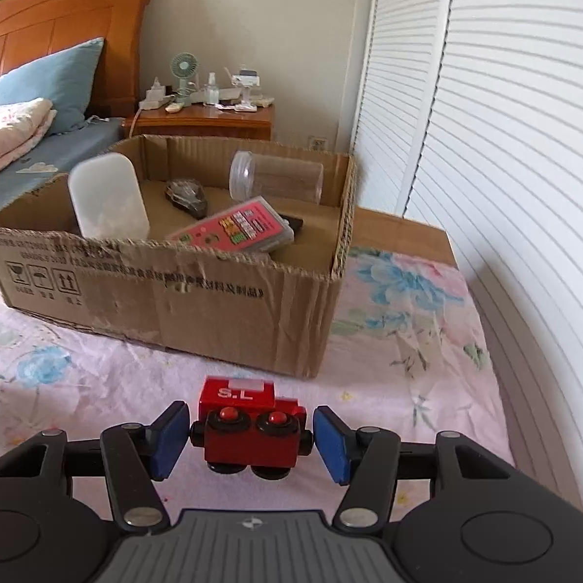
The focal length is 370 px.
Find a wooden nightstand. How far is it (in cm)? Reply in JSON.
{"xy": [197, 120], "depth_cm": 98.1}
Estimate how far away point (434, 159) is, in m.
0.566
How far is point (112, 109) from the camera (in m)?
1.089
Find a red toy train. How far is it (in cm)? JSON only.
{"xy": [244, 427], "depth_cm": 12.5}
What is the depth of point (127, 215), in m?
0.210
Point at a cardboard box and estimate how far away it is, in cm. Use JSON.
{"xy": [224, 306], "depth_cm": 19.1}
